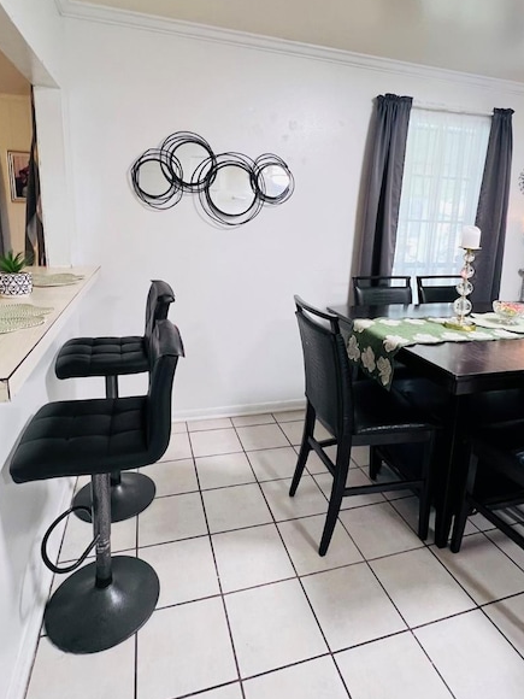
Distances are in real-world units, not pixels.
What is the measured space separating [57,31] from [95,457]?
2.20 metres

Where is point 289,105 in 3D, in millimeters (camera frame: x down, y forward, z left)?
(-1661, 2588, -190)

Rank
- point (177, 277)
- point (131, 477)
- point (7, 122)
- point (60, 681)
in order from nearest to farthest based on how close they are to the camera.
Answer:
point (60, 681)
point (131, 477)
point (177, 277)
point (7, 122)

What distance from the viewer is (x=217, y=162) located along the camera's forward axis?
255 cm

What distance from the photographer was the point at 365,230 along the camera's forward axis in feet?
9.59

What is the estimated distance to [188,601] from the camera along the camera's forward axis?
5.45 feet

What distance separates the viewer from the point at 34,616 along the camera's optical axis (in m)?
1.55

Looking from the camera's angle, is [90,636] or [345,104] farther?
[345,104]

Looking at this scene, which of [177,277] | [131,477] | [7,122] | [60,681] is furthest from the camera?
[7,122]

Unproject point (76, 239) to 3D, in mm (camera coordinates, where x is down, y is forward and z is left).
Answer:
(-678, 2424, 1103)

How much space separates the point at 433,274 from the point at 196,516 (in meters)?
2.59

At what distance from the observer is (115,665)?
57.2 inches

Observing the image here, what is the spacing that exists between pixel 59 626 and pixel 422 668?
122 centimetres

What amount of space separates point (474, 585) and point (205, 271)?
7.15 feet

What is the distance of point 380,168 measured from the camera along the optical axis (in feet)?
9.12

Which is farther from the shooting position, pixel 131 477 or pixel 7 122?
pixel 7 122

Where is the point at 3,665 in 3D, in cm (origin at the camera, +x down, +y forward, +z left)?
(85, 126, 70)

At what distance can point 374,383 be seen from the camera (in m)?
2.18

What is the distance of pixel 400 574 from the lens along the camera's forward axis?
5.87 ft

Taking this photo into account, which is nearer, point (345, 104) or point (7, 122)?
point (345, 104)

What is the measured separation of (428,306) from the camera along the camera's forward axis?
102 inches

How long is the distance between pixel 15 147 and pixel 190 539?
3581mm

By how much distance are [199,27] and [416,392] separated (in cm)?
246
